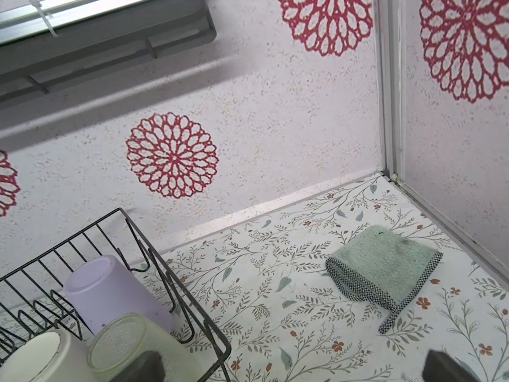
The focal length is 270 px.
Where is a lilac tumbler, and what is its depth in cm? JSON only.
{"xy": [104, 292], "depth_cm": 32.1}
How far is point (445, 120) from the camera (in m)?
0.47
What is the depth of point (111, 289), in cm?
32.6
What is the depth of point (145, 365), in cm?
8.5
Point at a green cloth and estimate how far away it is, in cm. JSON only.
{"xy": [380, 270], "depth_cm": 40.5}
